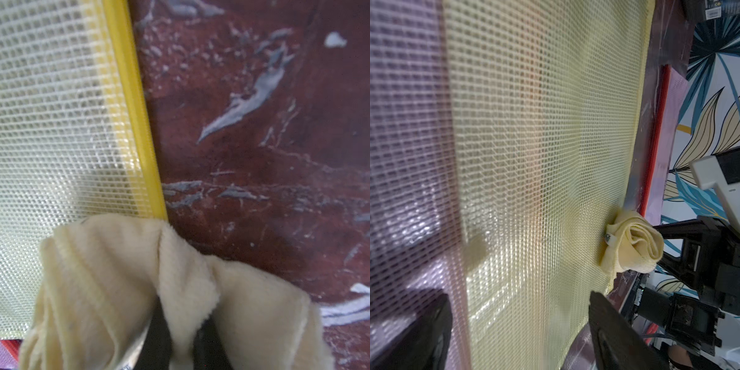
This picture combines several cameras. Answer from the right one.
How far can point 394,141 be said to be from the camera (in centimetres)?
5.9

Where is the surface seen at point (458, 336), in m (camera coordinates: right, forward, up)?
(-0.049, 0.099, -0.072)

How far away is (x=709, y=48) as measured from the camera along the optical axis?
596 millimetres

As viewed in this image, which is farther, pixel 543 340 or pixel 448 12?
pixel 543 340

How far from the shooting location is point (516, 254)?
0.415ft

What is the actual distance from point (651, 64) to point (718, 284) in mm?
250

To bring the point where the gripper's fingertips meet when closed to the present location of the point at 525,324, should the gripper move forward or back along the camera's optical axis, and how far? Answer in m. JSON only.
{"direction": "forward", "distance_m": 0.058}

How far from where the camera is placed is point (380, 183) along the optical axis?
58 millimetres

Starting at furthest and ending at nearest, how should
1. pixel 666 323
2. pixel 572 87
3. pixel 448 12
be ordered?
1. pixel 666 323
2. pixel 572 87
3. pixel 448 12

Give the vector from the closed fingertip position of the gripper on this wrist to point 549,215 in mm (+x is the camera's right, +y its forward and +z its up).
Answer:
(12, 55, 30)

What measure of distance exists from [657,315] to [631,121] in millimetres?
430

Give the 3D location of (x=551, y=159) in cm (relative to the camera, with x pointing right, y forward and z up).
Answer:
(-0.3, 13.5, 1.5)

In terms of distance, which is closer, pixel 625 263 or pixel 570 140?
pixel 570 140

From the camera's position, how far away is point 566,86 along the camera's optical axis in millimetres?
133

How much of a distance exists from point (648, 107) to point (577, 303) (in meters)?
0.27

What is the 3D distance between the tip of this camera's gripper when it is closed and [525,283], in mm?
50

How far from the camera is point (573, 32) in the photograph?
0.13m

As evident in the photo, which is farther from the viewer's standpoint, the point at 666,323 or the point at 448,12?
the point at 666,323

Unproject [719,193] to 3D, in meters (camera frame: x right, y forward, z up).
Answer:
(0.172, 0.255, -0.008)

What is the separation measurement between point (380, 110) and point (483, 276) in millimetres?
86

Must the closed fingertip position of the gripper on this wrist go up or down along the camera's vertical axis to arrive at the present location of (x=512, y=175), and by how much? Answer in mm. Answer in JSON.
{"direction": "up", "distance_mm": 55}

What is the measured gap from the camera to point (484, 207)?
0.10 m

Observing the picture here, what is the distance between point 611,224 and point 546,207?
150mm

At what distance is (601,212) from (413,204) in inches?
7.98

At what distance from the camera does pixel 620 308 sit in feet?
1.52

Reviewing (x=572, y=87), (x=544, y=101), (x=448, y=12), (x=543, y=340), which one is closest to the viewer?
(x=448, y=12)

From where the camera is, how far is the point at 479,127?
0.08 meters
